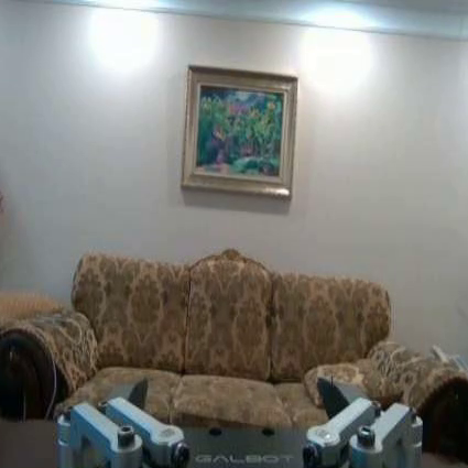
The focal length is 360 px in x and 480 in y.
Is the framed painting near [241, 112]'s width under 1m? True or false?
true

